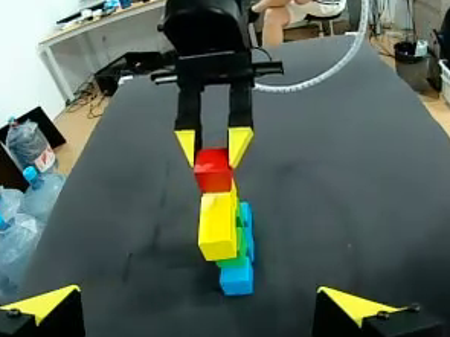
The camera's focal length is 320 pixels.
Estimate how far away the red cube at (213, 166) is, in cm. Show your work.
Actual span ≈ 4.1 cm
Edge pixels: (213, 148), (213, 191)
Span in the image = 191 − 148 = 43 px
Depth = focal length × actual span / span in the image = 320 × 4.1 / 43 = 30.5 cm
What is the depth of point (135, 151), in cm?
60.1
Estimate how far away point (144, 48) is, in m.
3.294
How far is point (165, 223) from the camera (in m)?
0.442
